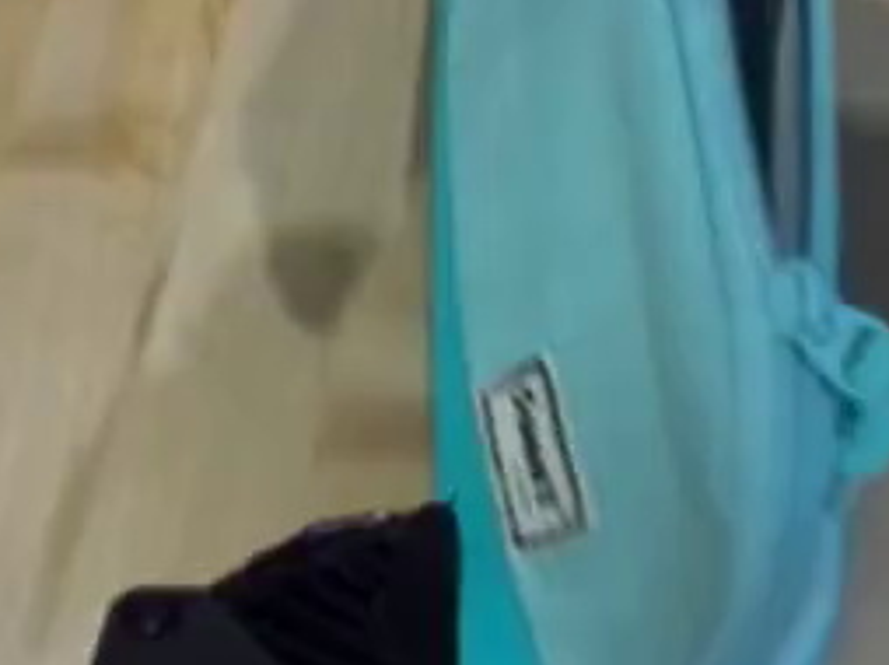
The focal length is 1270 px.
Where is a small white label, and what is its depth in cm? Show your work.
Position in the image: (526, 428)
Opposite edges: (511, 375), (553, 541)
Apparent size = sqrt((553 - 511)^2 + (541 - 375)^2) = 171 px
True size: about 3.1 cm
Distance = focal length * true size / apparent size = 1270 * 3.1 / 171 = 23.0 cm
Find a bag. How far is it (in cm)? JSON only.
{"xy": [666, 379], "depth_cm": 20.1}
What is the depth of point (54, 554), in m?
0.271
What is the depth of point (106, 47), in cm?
31.7
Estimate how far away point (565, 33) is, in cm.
22.3
